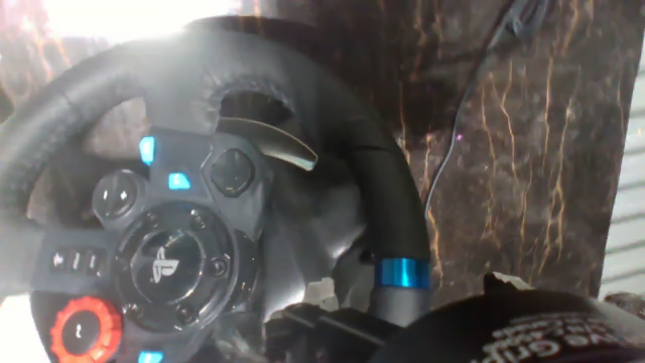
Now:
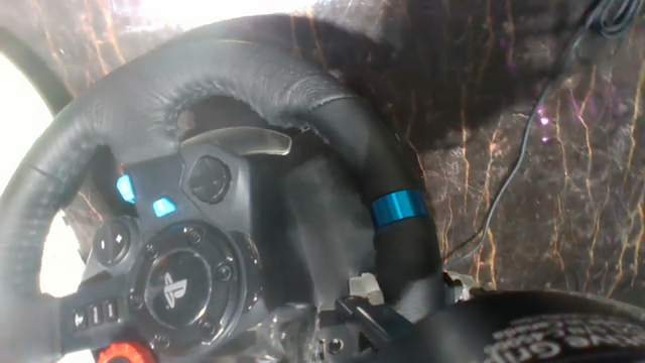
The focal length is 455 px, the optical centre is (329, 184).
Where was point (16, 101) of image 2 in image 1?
out of view
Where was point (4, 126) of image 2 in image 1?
out of view
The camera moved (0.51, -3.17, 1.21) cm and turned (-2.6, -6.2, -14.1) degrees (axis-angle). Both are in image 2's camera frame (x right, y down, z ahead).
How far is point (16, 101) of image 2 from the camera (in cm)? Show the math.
Match in image 1: out of view, so can't triangulate
Estimated depth: about 33.4 cm
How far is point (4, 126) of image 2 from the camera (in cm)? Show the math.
Match in image 1: out of view, so can't triangulate
Estimated depth: about 35.0 cm
